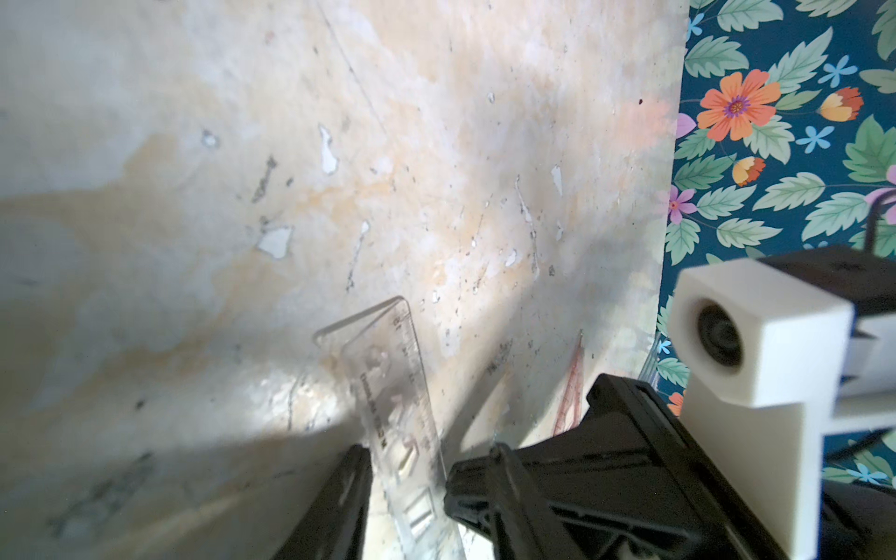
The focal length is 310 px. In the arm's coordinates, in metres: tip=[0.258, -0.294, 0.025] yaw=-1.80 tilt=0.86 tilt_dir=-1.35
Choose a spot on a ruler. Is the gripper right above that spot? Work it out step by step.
Ruler: pixel (388, 369)
Where the gripper would land: (394, 433)
Offset right in the image: about -0.003 m
Offset up in the image: about 0.023 m
Image right, in the arm's axes = (cos(yaw), sin(yaw)) = (cos(-1.80), sin(-1.80)) = (-0.227, -0.974)
Image up, in the arm's axes = (-sin(yaw), cos(yaw)) = (0.974, -0.227)
Move = offset right * image right + offset up * image up = -0.003 * (-0.227, -0.974) + 0.023 * (0.974, -0.227) = (0.023, -0.002) m
Goal = tip + move = (0.258, -0.294) + (0.023, -0.002) = (0.281, -0.296) m
Length of the move = sqrt(0.023^2 + (-0.002)^2) = 0.023 m
Lined up (within 0.02 m)? 0.023 >= 0.02, so no
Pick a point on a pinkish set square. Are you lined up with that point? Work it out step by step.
Pinkish set square: pixel (572, 388)
Where the gripper would land: (394, 433)
Offset right in the image: about 0.182 m
Offset up in the image: about -0.049 m, after correcting for the viewing angle (in raw pixels, the point is above the landing spot)
Image right, in the arm's axes = (cos(yaw), sin(yaw)) = (cos(-1.80), sin(-1.80)) = (-0.227, -0.974)
Image up, in the arm's axes = (-sin(yaw), cos(yaw)) = (0.974, -0.227)
Move = offset right * image right + offset up * image up = 0.182 * (-0.227, -0.974) + (-0.049) * (0.974, -0.227) = (-0.089, -0.166) m
Goal = tip + move = (0.258, -0.294) + (-0.089, -0.166) = (0.169, -0.460) m
Length of the move = sqrt((-0.089)^2 + (-0.166)^2) = 0.188 m
Lined up (within 0.02 m)? 0.188 >= 0.02, so no
